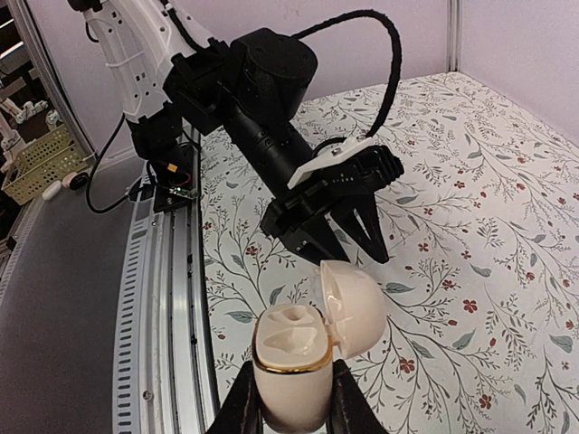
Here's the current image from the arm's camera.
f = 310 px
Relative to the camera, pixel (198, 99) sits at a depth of 0.276 meters.
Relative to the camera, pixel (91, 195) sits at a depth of 0.587 meters.
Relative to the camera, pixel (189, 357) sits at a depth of 0.301 meters.
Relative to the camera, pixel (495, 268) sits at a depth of 0.302 meters.
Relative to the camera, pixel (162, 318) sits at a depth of 0.341 meters.
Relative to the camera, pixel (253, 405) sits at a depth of 0.071 meters.
